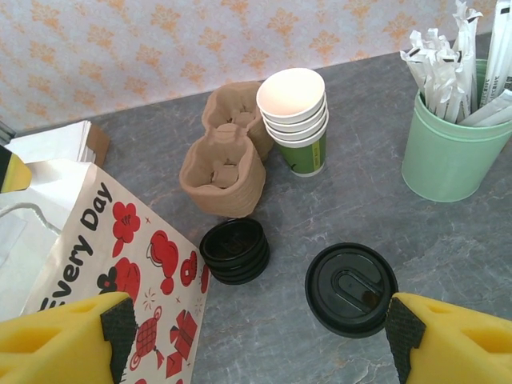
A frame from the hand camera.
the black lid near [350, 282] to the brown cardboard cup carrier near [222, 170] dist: 26.0 centimetres
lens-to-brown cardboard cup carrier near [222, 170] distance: 48.1 centimetres
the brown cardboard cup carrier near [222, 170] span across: 11.2 centimetres
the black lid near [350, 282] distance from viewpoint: 29.9 centimetres
